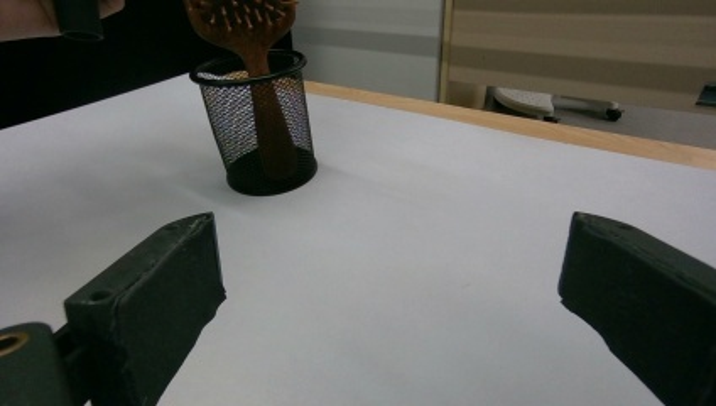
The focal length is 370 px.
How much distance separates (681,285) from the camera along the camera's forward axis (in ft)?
0.211

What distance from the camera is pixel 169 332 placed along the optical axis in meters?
0.069

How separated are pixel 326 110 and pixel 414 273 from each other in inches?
11.67

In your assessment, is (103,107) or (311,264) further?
(103,107)

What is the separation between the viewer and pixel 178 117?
476 mm

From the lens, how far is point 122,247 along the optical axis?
0.869ft

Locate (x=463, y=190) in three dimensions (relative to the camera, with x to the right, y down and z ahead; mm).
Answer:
(89, -11, 303)

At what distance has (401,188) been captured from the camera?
310 mm

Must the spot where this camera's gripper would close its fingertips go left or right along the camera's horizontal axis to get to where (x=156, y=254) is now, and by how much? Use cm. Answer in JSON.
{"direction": "left", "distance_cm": 4.7}

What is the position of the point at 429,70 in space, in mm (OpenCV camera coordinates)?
(293, -533, 1460)

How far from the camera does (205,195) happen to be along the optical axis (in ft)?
1.043

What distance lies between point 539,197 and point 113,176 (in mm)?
387

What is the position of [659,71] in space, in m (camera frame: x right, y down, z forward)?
(0.897, -0.391, 1.077)

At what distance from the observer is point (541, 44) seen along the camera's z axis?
48.02 inches

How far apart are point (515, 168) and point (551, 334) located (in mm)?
174

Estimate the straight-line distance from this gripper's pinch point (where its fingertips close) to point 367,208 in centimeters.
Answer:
17.8

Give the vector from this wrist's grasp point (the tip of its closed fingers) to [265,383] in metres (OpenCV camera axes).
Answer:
(-0.053, 0.078, 0.064)

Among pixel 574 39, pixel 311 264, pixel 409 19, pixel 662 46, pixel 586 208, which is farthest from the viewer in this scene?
pixel 409 19

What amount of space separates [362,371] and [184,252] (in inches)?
5.22

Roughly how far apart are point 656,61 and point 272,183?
4.204 ft

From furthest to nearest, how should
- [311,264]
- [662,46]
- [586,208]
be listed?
[662,46], [586,208], [311,264]

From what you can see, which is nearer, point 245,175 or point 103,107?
point 245,175

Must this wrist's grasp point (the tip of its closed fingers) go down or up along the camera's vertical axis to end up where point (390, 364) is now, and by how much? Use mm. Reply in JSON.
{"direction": "down", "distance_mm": 71}

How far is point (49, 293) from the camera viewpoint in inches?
9.13

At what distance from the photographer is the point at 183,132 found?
1.423 ft

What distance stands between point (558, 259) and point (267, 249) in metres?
0.192

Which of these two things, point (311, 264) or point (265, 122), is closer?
point (311, 264)
